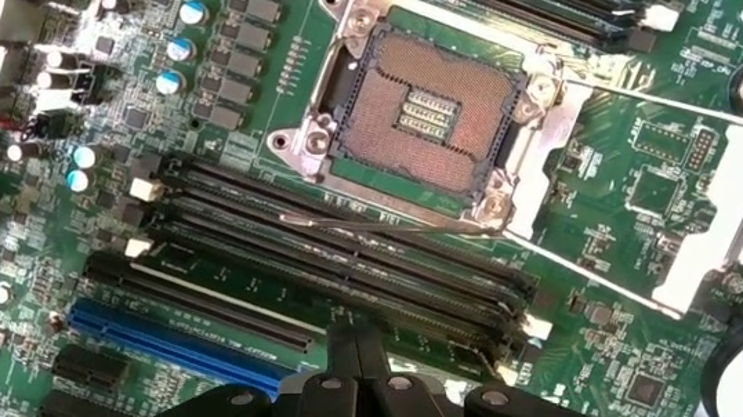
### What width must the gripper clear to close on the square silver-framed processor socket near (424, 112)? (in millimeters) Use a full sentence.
For the square silver-framed processor socket near (424, 112), the width is 86 millimeters.

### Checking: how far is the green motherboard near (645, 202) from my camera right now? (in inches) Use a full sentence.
The camera sees the green motherboard near (645, 202) at a depth of 8.1 inches.

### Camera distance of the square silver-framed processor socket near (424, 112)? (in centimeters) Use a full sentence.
The square silver-framed processor socket near (424, 112) appears at a camera distance of 20.2 centimeters.

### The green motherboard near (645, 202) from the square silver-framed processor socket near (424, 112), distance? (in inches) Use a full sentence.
The green motherboard near (645, 202) and the square silver-framed processor socket near (424, 112) are 3.6 inches apart.

